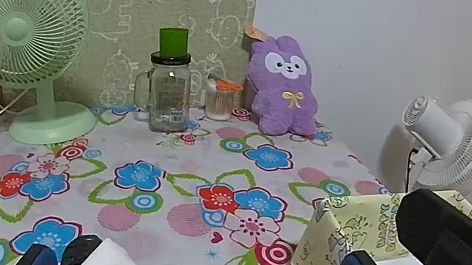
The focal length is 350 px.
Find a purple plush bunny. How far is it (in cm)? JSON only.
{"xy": [283, 89], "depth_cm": 64.9}
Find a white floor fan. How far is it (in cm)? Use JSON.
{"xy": [451, 145], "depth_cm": 68.6}
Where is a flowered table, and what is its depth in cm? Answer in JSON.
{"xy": [138, 206], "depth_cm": 43.3}
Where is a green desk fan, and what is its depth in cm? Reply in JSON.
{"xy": [26, 38], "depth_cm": 44.4}
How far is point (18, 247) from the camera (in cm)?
34.0
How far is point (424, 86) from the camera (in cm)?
82.8
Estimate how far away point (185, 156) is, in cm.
56.1
